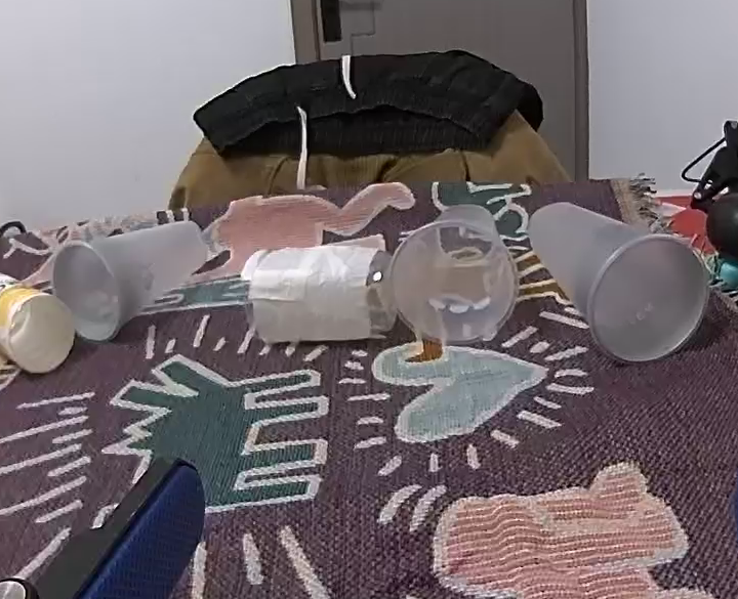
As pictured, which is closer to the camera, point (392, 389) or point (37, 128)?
point (392, 389)

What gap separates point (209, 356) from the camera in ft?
1.52

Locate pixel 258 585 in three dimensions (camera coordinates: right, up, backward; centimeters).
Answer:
(-5.4, -12.9, -26.5)

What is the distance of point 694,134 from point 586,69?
2.295 ft

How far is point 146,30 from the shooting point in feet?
5.66

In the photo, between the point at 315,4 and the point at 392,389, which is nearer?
the point at 392,389

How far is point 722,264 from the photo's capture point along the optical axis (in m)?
0.44

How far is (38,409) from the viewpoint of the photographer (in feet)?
1.37

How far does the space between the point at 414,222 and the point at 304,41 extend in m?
1.32

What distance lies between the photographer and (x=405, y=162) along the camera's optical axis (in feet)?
2.81

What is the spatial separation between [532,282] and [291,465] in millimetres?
269

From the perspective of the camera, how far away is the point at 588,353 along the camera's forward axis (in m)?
0.40

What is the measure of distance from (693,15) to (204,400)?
1.24 metres

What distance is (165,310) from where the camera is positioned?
546mm

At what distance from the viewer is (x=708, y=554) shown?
234 millimetres

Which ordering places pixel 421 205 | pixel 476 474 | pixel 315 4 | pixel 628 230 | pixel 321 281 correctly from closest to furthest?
pixel 476 474
pixel 628 230
pixel 321 281
pixel 421 205
pixel 315 4

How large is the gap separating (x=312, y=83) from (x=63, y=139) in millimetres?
1352

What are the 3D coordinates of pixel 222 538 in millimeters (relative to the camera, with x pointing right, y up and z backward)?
(-75, -117, -293)

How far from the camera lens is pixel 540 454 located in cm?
31.2

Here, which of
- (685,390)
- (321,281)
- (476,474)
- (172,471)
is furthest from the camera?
(321,281)

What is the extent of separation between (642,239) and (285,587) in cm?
27.7

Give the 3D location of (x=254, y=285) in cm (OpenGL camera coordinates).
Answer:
(-8.1, 1.0, -44.0)

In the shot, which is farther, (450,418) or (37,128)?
(37,128)
